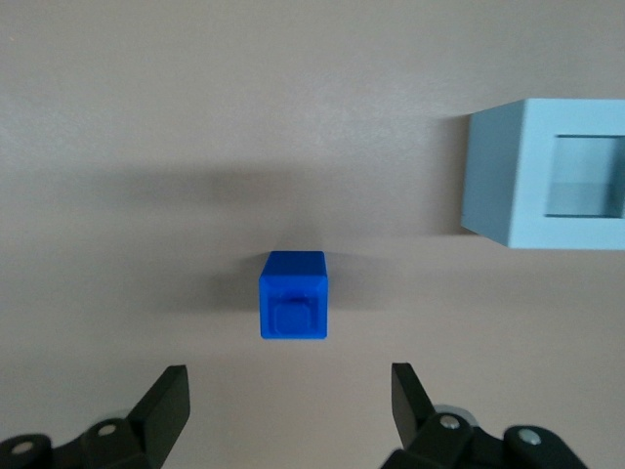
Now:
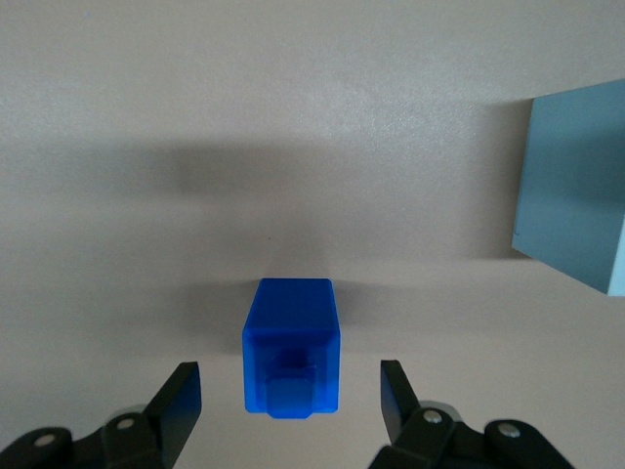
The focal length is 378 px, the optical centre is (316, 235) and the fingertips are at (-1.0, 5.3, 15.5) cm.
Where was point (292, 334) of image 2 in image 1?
[294, 279]
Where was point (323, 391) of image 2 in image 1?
[316, 320]
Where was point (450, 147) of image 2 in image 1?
[411, 150]
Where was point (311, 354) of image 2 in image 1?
[307, 293]
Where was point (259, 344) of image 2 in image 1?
[270, 286]
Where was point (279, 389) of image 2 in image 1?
[285, 313]
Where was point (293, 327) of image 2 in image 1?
[295, 275]
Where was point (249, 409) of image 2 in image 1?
[264, 336]
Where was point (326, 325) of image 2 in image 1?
[318, 274]
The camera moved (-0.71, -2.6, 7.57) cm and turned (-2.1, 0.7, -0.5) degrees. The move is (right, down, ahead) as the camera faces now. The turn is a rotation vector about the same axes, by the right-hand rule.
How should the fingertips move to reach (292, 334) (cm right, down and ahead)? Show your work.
Match in image 1: (294, 279)
Lens distortion: small
Without the rotation = (294, 279) rotated by (2.1, -0.7, 0.5) degrees = (289, 265)
Parallax in y = 265 - 334 = -69 px
Pixels from centre = 265 - 235 = 30 px
Depth = (focal length * move down - pixels from centre * move ahead) / parallax = (378 * (-2.6) - 30 * 7.57) / (-69) = (-982.8 - 227.1) / (-69) = -1209.9 / (-69) = 17.5 cm
Right of the camera = (x - centre x) * depth / focal length = (292 - 316) * 17.5 / 378 = -1.1 cm
Down from the camera = (y - centre y) * depth / focal length = (334 - 235) * 17.5 / 378 = 4.6 cm
From the fingertips = (right, down, depth) - fingertips = (-1.1, 4.6, 17.5) - (-1.0, 5.3, 15.5) = (-0.1, -0.7, 2.0) cm
Between the fingers? no
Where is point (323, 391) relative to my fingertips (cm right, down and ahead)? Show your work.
Match in image 1: (316, 320)
Lens distortion: small
Without the rotation = (316, 320) rotated by (2.1, -0.7, 0.5) degrees = (311, 306)
Parallax in y = 306 - 391 = -85 px
Pixels from centre = 306 - 235 = 71 px
Depth = (focal length * move down - pixels from centre * move ahead) / parallax = (378 * (-2.6) - 71 * 7.57) / (-85) = (-982.8 - 537.47) / (-85) = -1520.27 / (-85) = 17.9 cm
Right of the camera = (x - centre x) * depth / focal length = (323 - 316) * 17.9 / 378 = 0.3 cm
Down from the camera = (y - centre y) * depth / focal length = (391 - 235) * 17.9 / 378 = 7.4 cm
From the fingertips = (right, down, depth) - fingertips = (0.3, 7.4, 17.9) - (-1.0, 5.3, 15.5) = (1.3, 2.1, 2.4) cm
Between the fingers? no
